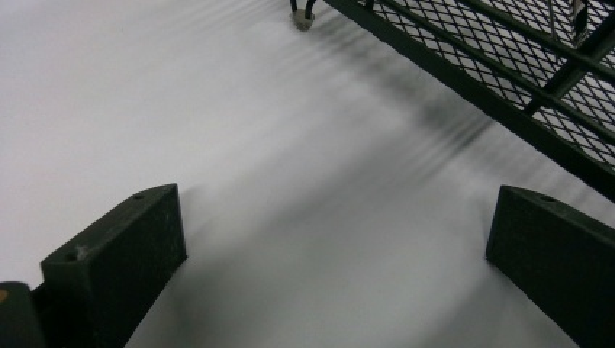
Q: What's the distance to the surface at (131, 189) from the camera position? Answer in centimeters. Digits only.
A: 13
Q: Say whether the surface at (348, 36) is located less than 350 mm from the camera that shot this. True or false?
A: true
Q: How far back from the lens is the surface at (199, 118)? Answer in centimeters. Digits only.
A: 15
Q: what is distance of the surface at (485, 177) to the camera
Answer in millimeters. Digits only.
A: 148
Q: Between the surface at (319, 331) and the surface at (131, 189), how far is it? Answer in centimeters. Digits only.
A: 10
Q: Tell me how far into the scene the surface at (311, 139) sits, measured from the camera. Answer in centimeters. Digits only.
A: 15
